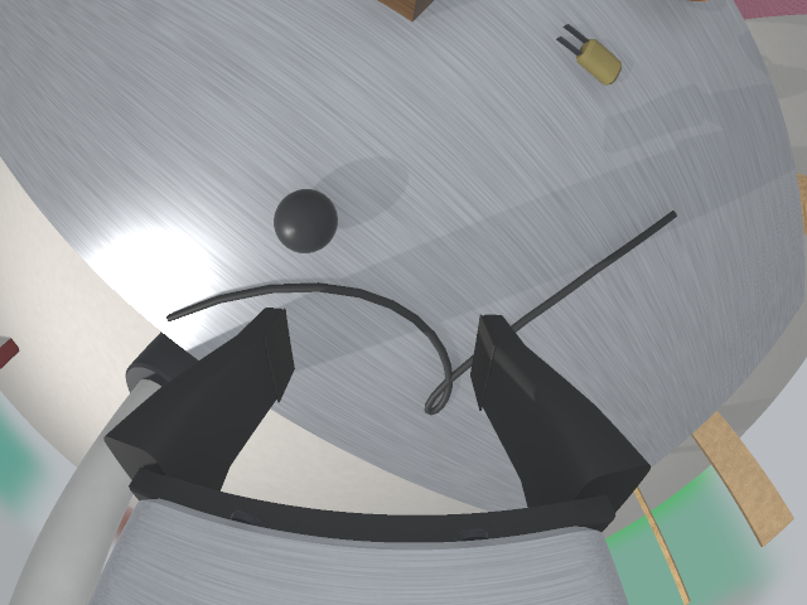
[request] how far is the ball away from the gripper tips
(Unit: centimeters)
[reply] Around 10.0 cm
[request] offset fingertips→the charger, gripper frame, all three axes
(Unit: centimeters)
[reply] Right: 13.0 cm, up: 13.9 cm, forward: 10.8 cm
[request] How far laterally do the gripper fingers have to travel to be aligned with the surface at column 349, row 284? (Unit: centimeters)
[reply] Left: 3.1 cm
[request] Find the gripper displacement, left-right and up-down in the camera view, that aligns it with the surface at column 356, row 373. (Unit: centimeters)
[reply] Left: 3.3 cm, down: 11.1 cm
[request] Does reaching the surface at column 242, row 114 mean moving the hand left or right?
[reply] Left
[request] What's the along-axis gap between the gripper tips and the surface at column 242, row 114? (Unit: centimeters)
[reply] Around 11.9 cm
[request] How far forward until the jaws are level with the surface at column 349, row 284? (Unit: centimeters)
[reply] Around 12.6 cm
